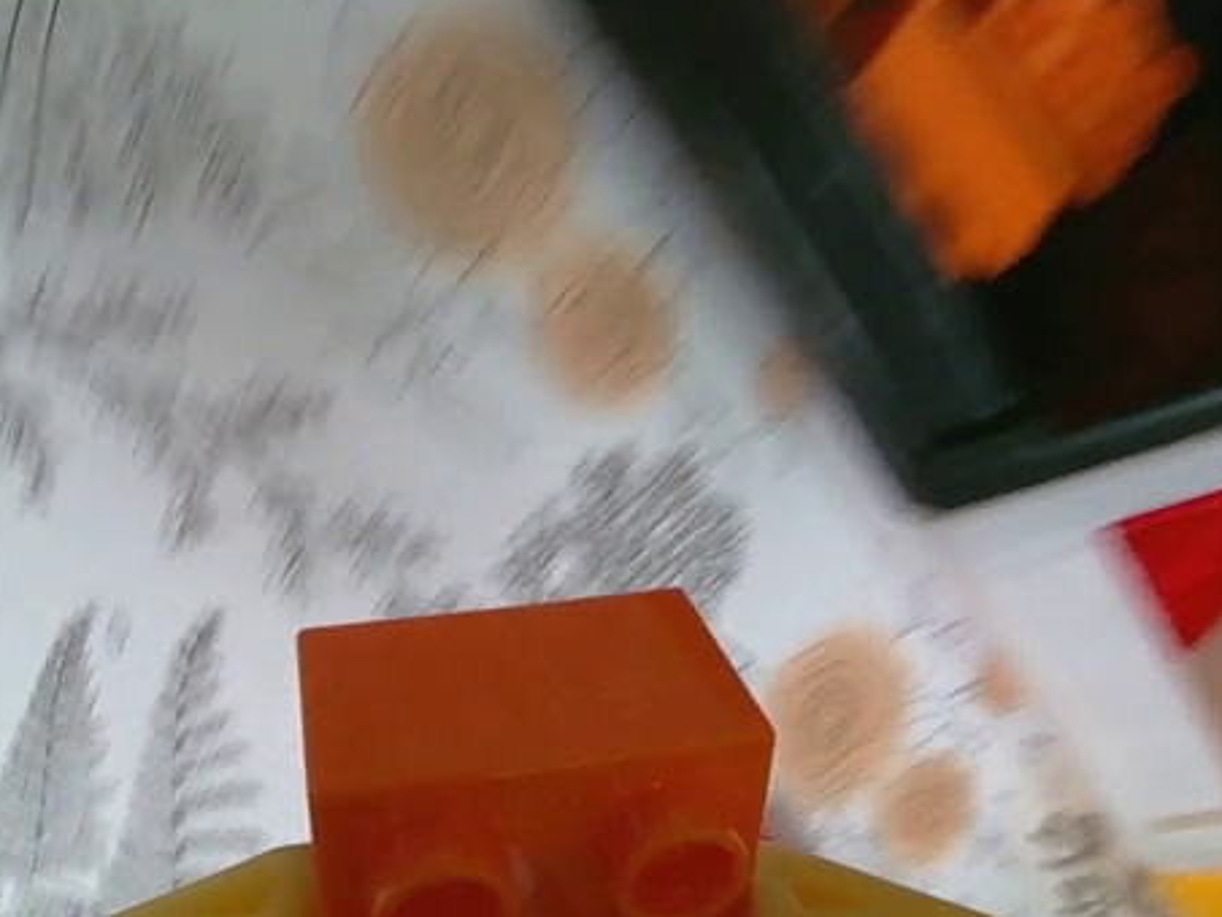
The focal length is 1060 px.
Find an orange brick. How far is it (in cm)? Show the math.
Pixel: (539, 777)
Endpoints: (322, 900), (751, 869)
Apparent span = sqrt((751 - 322)**2 + (900 - 869)**2) = 430 px
Real span ~ 3.2 cm
Distance = focal length * real span / apparent span = 1060 * 3.2 / 430 = 7.9 cm
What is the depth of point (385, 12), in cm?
17.0
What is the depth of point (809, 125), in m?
0.16
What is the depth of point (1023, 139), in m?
0.19
